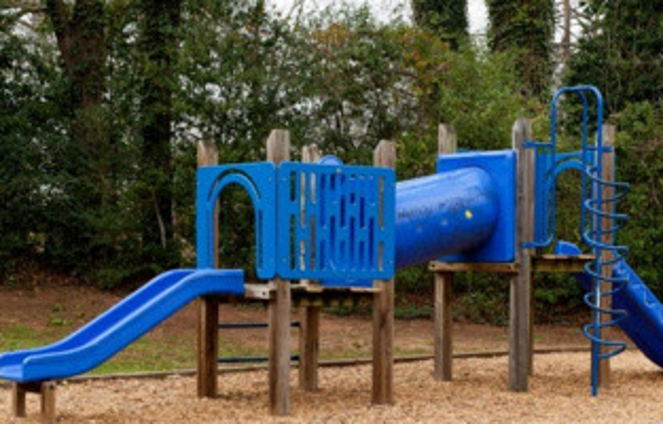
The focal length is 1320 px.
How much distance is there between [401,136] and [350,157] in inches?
29.5

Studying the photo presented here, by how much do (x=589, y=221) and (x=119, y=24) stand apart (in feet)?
31.1

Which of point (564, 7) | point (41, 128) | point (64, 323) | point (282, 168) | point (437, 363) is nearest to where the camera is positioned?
point (282, 168)

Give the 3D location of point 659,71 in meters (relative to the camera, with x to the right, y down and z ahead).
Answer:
(5.27, -2.26, 21.21)

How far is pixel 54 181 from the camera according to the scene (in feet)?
60.9

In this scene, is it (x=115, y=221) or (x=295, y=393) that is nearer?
(x=295, y=393)

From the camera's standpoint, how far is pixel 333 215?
9492 millimetres

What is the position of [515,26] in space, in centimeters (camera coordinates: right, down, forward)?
(281, -282, 2014)

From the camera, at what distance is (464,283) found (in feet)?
60.5

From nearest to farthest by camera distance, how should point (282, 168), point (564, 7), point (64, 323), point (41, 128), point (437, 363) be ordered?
point (282, 168), point (437, 363), point (64, 323), point (41, 128), point (564, 7)

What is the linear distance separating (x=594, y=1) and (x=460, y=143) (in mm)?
6133

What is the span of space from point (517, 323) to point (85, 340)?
3803 mm

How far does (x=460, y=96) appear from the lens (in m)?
17.6

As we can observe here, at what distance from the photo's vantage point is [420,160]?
56.6 ft

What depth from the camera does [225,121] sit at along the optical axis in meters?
18.0

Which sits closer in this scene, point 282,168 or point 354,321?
point 282,168

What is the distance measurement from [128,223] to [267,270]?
31.1 ft

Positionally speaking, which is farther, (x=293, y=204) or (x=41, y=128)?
(x=41, y=128)

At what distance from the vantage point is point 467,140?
56.1 ft

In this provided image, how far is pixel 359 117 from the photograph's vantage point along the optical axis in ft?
59.9

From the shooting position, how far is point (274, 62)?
18.2 m

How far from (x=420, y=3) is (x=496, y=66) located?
464 centimetres

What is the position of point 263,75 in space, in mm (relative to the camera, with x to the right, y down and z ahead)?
(-913, -1842, 17840)
